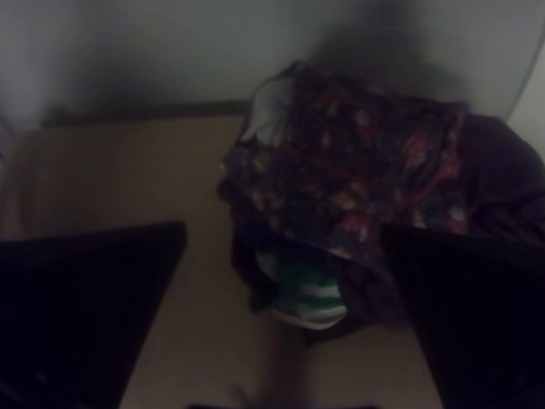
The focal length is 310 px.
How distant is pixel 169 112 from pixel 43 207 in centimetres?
43.8

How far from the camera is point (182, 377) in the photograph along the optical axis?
41.3cm

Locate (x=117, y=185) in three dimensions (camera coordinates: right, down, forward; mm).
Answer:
(-322, -29, 596)

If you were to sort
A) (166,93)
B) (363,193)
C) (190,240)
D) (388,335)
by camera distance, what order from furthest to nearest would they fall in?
(166,93)
(190,240)
(388,335)
(363,193)

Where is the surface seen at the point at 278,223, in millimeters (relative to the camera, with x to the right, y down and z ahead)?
(5, 16, 257)

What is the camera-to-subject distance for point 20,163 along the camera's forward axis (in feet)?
2.366

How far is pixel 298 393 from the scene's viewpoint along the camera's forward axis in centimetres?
37.7

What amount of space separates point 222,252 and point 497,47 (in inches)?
26.72

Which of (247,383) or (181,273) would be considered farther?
(181,273)

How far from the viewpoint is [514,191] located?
0.222m

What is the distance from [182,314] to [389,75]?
0.622 metres

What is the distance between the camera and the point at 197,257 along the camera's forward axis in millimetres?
496

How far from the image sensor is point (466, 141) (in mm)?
249

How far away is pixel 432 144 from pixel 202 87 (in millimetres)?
615

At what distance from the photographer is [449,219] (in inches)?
9.20

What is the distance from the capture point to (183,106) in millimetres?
784

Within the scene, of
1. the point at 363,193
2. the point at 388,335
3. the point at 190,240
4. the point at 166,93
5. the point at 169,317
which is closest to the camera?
the point at 363,193

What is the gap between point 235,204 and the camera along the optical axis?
11.23 inches

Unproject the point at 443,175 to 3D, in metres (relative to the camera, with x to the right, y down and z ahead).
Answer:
(0.144, -0.020, 0.236)

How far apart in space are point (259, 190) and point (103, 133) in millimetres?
602

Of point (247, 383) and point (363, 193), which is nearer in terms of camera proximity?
point (363, 193)

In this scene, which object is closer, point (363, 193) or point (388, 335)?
point (363, 193)

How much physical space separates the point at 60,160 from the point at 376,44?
2.648ft
